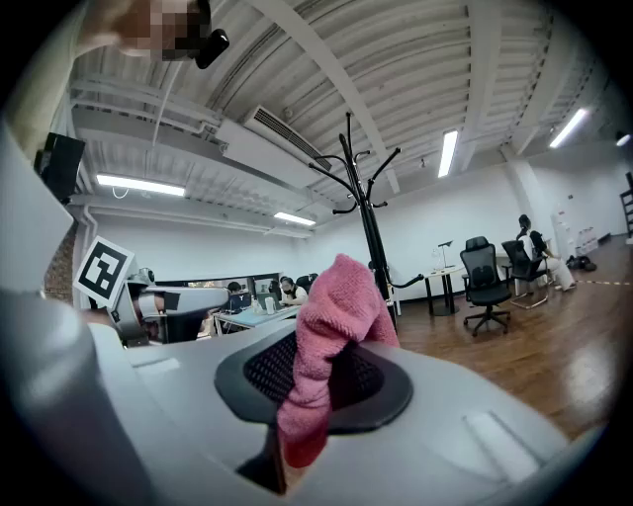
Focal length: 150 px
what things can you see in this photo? there's a pink cloth, a black coat rack, office chairs, some desks, a few people and ceiling lights.
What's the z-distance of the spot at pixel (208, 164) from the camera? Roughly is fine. roughly 1.5 metres
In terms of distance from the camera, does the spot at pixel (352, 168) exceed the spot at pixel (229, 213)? no
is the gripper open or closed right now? it looks closed on the pink fuzzy thing, though the fabric hides most of the jaws.
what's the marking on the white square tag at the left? a black and white blocky code pattern
